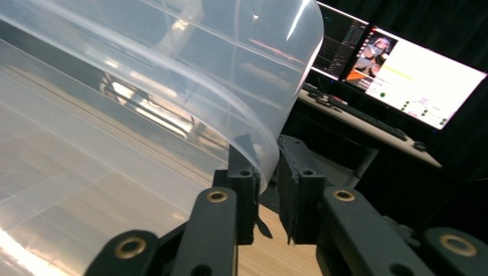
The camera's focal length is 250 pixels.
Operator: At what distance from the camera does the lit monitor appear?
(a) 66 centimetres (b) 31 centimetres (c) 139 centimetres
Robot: c
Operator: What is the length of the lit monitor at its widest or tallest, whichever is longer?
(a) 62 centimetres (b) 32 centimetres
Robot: a
